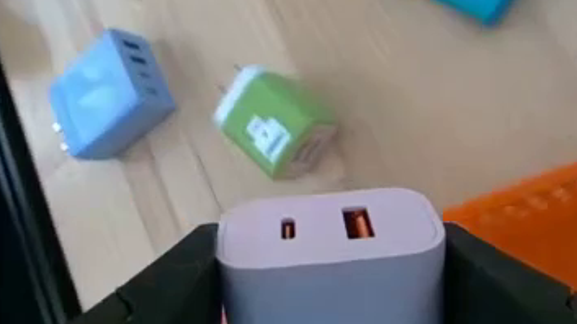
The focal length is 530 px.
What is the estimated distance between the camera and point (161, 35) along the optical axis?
277 mm

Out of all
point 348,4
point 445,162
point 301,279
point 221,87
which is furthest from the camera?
point 221,87

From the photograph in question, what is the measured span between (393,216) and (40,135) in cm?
28.8

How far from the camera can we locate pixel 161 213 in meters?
0.276

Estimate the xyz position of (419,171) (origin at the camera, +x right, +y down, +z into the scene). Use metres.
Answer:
(0.052, 0.004, 0.210)

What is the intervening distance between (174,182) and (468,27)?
0.158 m

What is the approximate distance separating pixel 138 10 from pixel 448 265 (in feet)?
0.794

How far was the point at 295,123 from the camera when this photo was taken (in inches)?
7.89

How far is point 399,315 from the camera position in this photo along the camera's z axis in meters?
0.090

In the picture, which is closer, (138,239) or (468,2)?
(468,2)

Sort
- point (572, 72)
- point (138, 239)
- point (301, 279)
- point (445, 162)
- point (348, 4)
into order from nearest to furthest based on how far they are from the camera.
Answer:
1. point (301, 279)
2. point (572, 72)
3. point (445, 162)
4. point (348, 4)
5. point (138, 239)

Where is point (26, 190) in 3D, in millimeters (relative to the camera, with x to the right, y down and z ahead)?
(-162, 18, 326)

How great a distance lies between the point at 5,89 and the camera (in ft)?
1.128

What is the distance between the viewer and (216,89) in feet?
0.851

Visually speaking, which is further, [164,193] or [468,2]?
[164,193]

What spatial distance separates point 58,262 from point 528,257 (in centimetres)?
25.9

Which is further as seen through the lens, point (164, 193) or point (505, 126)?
point (164, 193)

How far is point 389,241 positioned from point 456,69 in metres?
0.132

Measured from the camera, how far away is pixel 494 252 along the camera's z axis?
0.090m

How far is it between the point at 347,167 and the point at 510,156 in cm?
6.5

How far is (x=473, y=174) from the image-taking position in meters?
0.200

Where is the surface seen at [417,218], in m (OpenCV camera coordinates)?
(0.023, 0.010, 0.095)

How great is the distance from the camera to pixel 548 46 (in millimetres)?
188
